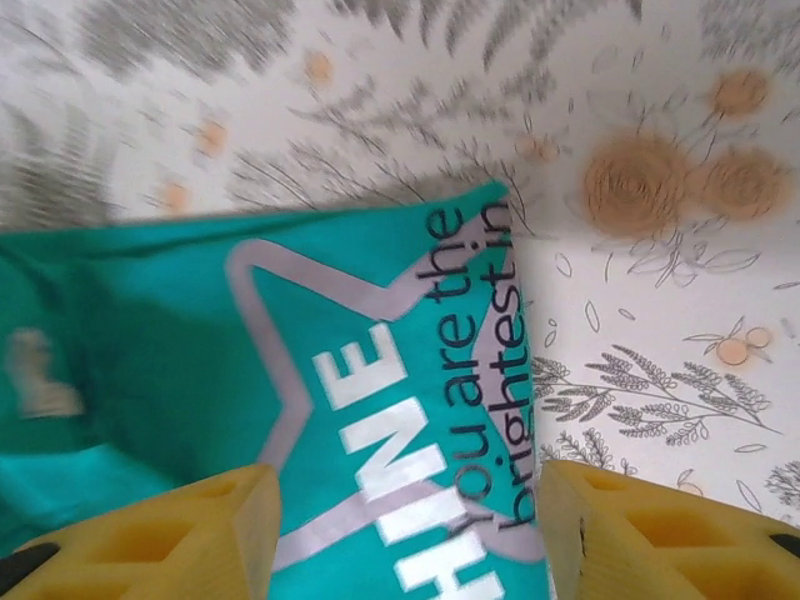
Operator: How far is the small white tag seen at (45, 396) from where the picture was taken? Round it.
Robot: about 17 cm
Operator: Is the small white tag seen at (45, 396) within 5 cm of the gripper's line of approach? True or false?
Robot: false
